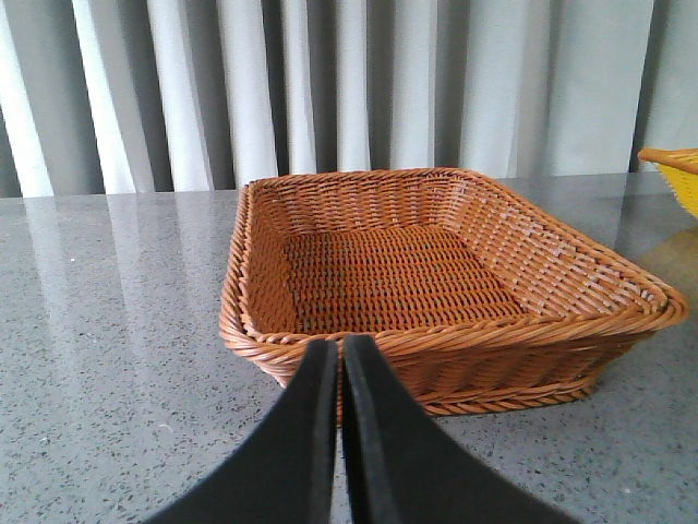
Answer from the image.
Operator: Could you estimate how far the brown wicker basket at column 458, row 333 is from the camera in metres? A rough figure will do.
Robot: The depth is 0.25 m.
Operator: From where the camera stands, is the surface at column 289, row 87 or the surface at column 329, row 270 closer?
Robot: That would be the surface at column 329, row 270.
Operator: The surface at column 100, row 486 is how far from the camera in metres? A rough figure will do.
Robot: The surface at column 100, row 486 sits about 0.25 m away.
